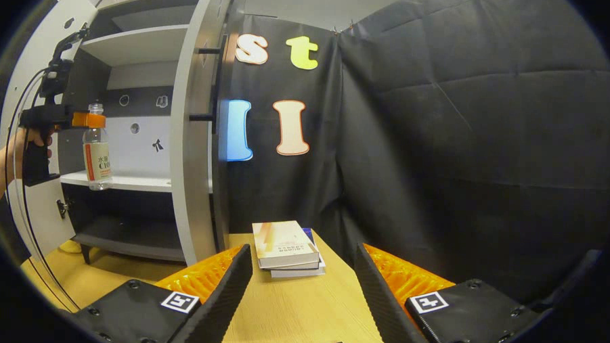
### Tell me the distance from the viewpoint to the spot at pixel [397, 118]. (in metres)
0.819

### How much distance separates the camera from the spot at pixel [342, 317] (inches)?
16.2

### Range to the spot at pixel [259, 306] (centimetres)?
44.9

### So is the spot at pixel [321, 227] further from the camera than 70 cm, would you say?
Yes

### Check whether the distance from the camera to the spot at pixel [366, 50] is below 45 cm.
No

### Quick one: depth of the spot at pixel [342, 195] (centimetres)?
109.7

